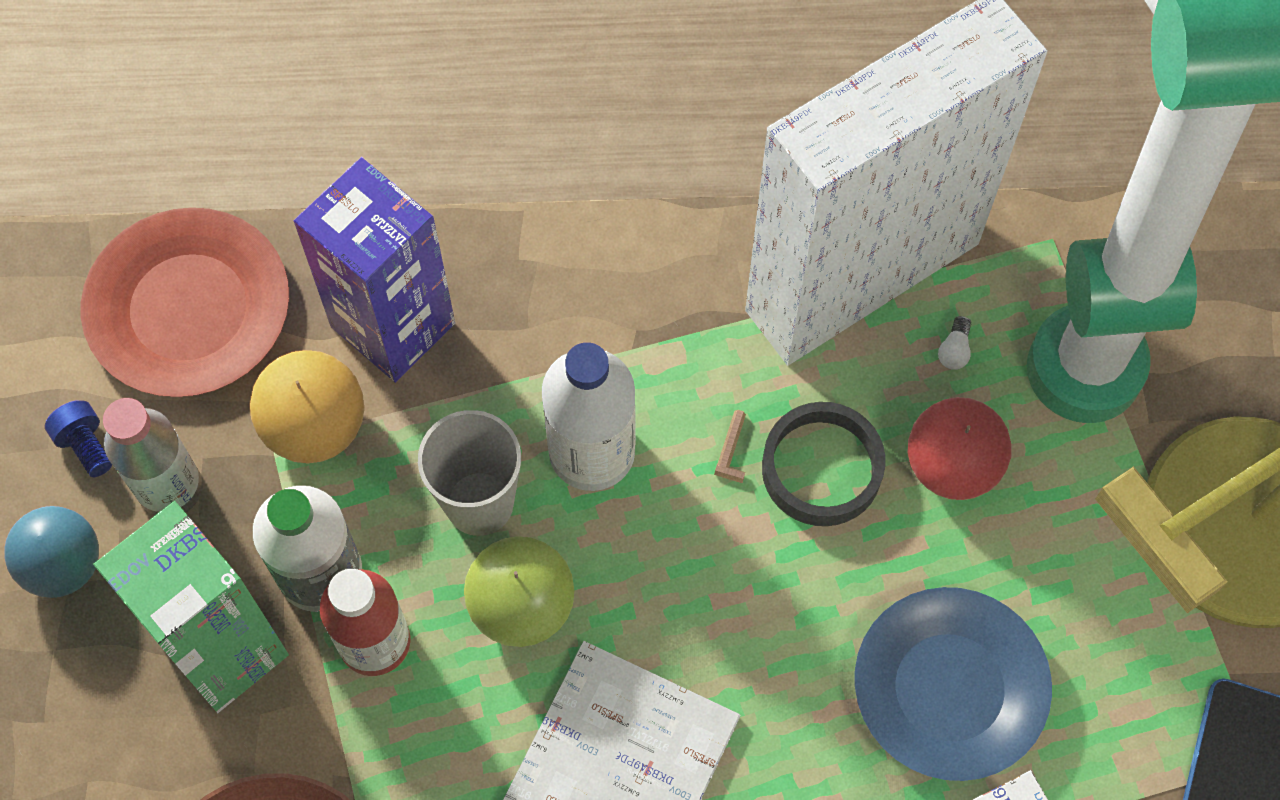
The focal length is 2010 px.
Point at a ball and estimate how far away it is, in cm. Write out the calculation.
Pixel: (51, 551)
Opposite edges: (51, 506), (51, 597)
Span in the image = 597 - 506 = 91 px
Actual span ≈ 6.6 cm
Depth = focal length * actual span / span in the image = 2010 * 6.6 / 91 = 145.8 cm
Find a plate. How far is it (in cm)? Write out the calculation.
Pixel: (953, 683)
Opposite edges: (855, 684), (1051, 684)
Span in the image = 1051 - 855 = 196 px
Actual span ≈ 14.1 cm
Depth = focal length * actual span / span in the image = 2010 * 14.1 / 196 = 144.6 cm
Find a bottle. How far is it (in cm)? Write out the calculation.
Pixel: (365, 622)
Opposite edges: (331, 638), (398, 605)
Span in the image = sqrt((398 - 331)^2 + (638 - 605)^2) = 75 px
Actual span ≈ 5.1 cm
Depth = focal length * actual span / span in the image = 2010 * 5.1 / 75 = 136.7 cm
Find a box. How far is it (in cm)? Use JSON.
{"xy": [377, 268], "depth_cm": 139.0}
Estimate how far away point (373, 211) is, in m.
1.406
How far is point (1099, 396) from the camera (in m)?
1.516
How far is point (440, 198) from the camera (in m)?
2.344
